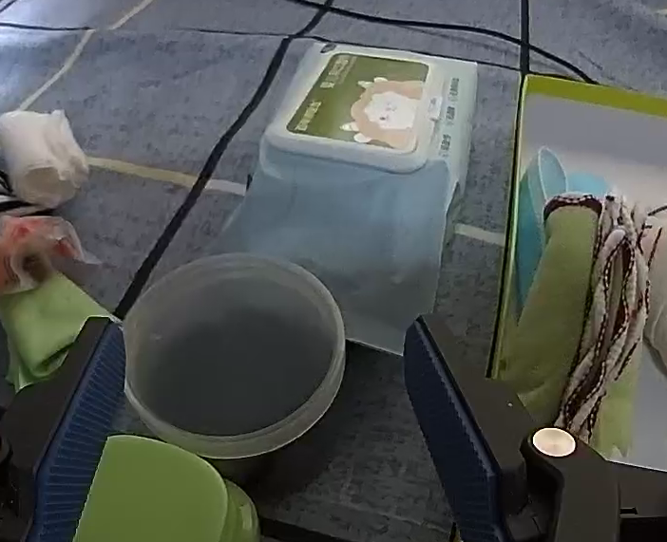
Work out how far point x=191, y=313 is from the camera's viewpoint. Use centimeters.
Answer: 18.4 cm.
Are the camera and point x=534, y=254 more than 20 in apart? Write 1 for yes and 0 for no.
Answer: 0
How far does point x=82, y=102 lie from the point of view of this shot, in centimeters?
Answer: 36.6 cm.
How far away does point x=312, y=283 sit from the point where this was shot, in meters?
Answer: Somewhere near 0.188 m.
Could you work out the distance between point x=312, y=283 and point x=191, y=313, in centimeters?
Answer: Just about 4.0 cm.
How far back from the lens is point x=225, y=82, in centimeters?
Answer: Roughly 37.1 cm from the viewpoint.
